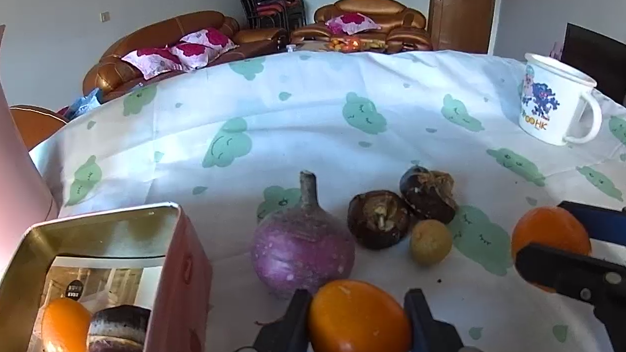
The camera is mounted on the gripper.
To place the smooth orange fruit at (359, 331) at the open pink tin at (182, 273), the robot would have to move it horizontally to the left in the image.
Pushing the smooth orange fruit at (359, 331) to the small yellowish round fruit at (431, 242) moves it, in depth from the camera, farther
If the robot picked up the small yellowish round fruit at (431, 242), it would carry it to the open pink tin at (182, 273) by moving it to the left in the frame.
If the small yellowish round fruit at (431, 242) were picked up and set down at the purple turnip, it would have traveled across the image to the left.
Vertical direction in the photo, the smooth orange fruit at (359, 331) to the purple turnip: up.
